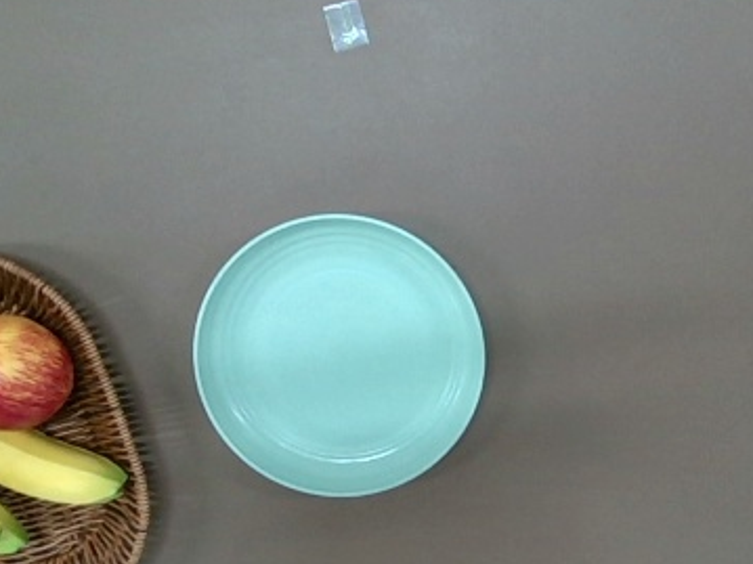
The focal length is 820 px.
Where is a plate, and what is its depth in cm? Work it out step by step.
Pixel: (340, 357)
Edge pixels: (237, 253), (441, 458)
Apparent size = √((441 − 237)² + (458 − 253)²) = 289 px
Real size ≈ 19.9 cm
Distance = focal length × real size ÷ apparent size = 820 × 19.9 ÷ 289 = 56.5 cm
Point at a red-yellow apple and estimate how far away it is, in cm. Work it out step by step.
Pixel: (5, 376)
Edge pixels: (5, 315), (5, 428)
Apparent size = 428 − 315 = 113 px
Real size ≈ 7.2 cm
Distance = focal length × real size ÷ apparent size = 820 × 7.2 ÷ 113 = 52.2 cm
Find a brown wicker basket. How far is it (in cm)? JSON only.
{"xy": [80, 556], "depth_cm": 58.9}
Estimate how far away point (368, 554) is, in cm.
60.6
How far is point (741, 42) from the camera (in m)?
0.546
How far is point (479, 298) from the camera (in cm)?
57.4
